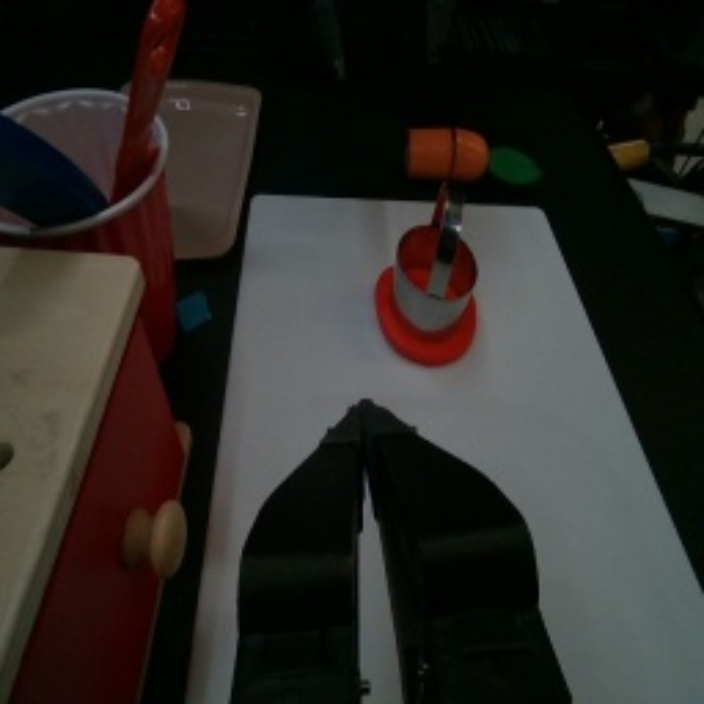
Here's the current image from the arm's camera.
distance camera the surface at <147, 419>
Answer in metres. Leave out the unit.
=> 0.191
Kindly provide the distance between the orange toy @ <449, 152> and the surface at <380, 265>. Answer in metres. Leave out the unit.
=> 0.117
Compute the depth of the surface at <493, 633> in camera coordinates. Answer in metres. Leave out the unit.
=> 0.070
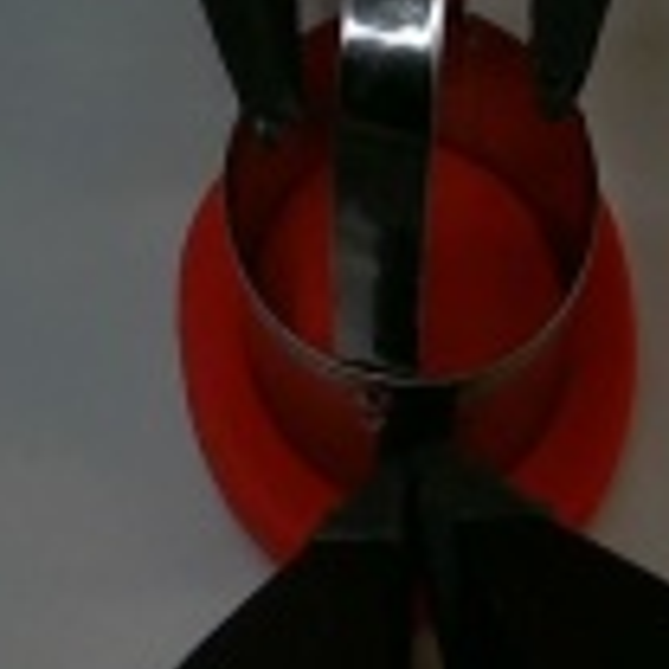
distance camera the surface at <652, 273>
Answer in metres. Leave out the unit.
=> 0.182
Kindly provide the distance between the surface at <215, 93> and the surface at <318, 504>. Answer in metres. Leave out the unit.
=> 0.085
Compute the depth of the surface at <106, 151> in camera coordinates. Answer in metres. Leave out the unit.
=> 0.202
